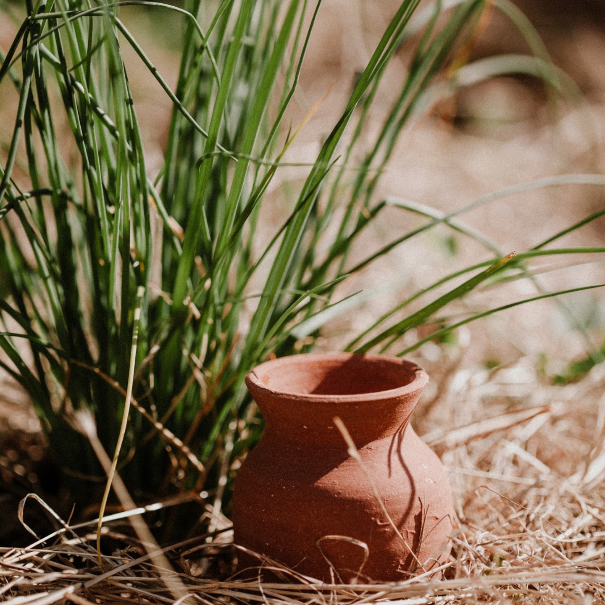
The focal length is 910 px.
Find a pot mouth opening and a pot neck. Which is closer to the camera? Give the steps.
Pot mouth opening: at (337, 377), depth ≈ 46.5 cm
Pot neck: at (324, 414), depth ≈ 40.1 cm
Depths: 40.1 < 46.5
Answer: pot neck
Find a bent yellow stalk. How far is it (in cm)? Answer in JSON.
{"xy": [123, 416], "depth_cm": 41.1}
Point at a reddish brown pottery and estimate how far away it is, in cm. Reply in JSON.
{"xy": [334, 484], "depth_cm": 40.1}
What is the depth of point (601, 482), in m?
0.532
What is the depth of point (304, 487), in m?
0.402
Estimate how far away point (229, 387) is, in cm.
47.9
